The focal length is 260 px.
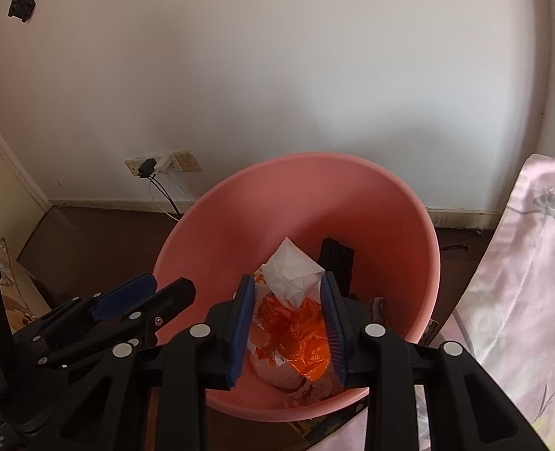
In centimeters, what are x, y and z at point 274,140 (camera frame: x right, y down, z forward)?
(-0.9, -22.1, 67.1)

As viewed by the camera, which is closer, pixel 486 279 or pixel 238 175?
pixel 486 279

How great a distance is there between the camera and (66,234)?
1573 millimetres

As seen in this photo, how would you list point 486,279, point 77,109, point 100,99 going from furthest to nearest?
1. point 77,109
2. point 100,99
3. point 486,279

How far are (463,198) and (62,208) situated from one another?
2.89 m

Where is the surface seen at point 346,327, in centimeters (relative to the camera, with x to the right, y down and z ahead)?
(2.2, 3.3, 7.9)

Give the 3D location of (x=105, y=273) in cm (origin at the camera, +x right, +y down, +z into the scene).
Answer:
(-88.6, 25.5, 114.0)

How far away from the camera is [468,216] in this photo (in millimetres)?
629

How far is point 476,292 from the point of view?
0.450ft

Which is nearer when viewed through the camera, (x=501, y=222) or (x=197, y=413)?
(x=197, y=413)

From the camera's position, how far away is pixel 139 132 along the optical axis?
0.81 m

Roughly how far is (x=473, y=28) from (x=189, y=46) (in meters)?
0.61

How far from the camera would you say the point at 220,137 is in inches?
28.37

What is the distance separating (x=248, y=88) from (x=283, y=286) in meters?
0.57

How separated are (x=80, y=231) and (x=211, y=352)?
2002 millimetres

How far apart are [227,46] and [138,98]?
38.7cm

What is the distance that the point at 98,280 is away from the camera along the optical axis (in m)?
1.12

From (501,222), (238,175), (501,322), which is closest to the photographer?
(501,322)

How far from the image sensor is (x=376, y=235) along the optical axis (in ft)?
0.78

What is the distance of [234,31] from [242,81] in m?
0.13

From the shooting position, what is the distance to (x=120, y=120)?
0.79 metres

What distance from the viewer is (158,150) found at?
0.86 metres

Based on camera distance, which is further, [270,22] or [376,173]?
[270,22]
